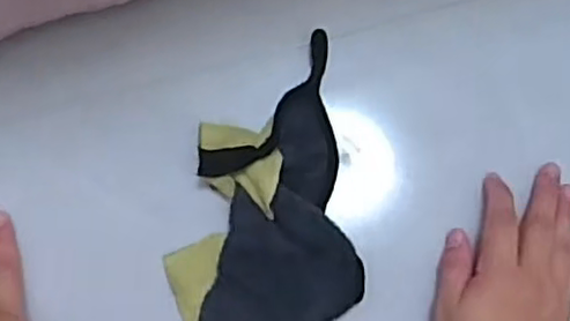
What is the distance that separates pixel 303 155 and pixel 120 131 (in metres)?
0.130

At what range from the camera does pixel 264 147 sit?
514mm

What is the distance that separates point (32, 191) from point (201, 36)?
16.2cm

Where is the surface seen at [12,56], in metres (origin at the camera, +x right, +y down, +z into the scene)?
(-0.195, -0.075, 0.528)

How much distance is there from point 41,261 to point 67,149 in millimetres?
79

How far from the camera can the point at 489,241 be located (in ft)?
1.632

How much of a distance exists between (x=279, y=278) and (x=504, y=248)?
5.85 inches

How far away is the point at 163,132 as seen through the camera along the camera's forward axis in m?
0.526

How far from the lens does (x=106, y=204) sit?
1.702 feet

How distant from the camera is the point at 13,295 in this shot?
0.502 meters

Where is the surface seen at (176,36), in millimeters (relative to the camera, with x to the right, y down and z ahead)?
(-78, -90, 536)

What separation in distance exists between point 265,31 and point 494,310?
0.246 m

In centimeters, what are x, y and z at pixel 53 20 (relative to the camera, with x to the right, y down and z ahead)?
(-16.4, -10.0, 52.5)

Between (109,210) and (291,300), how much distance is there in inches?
5.54

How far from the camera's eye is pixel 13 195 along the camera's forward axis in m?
0.519

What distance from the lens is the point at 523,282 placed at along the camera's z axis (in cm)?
47.9

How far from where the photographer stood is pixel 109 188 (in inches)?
20.47

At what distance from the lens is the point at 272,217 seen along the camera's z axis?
1.674 ft
